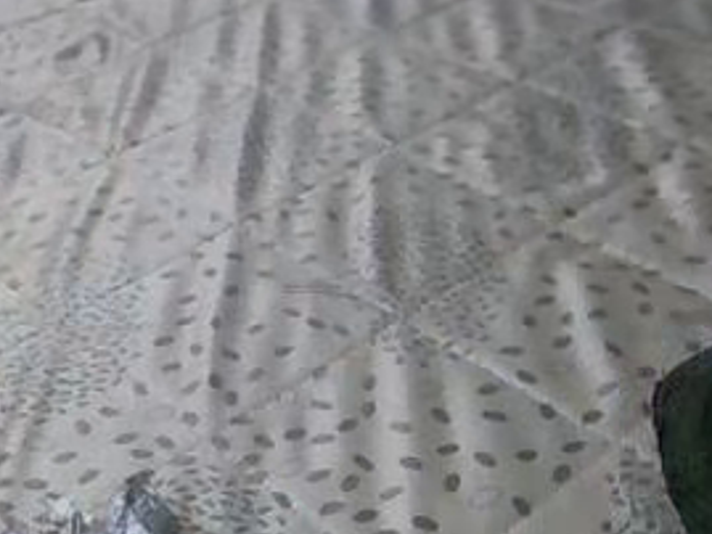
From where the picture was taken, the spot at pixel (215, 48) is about 25 inches away.
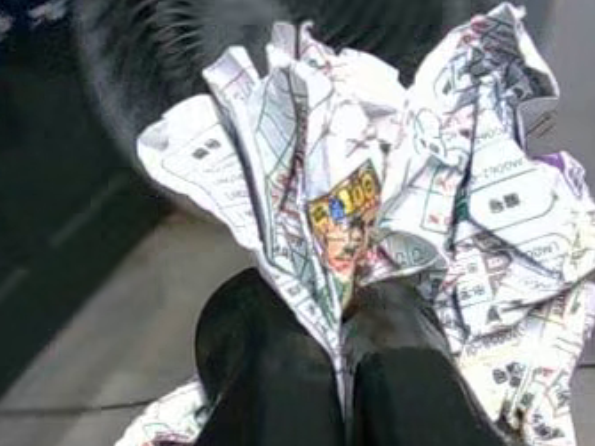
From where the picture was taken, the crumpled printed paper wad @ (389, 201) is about 4 inches away.
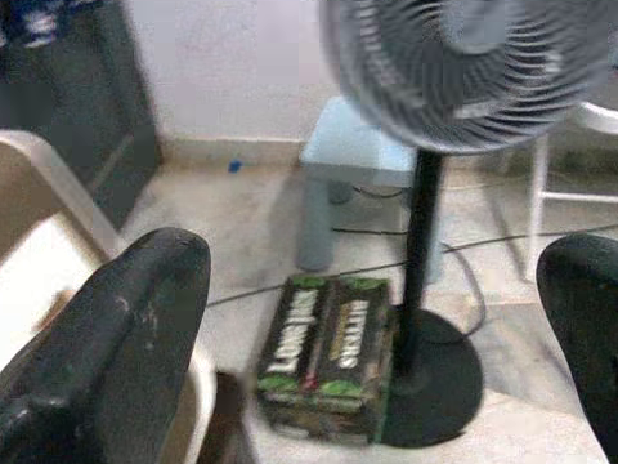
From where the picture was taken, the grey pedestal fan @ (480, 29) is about 17 inches away.
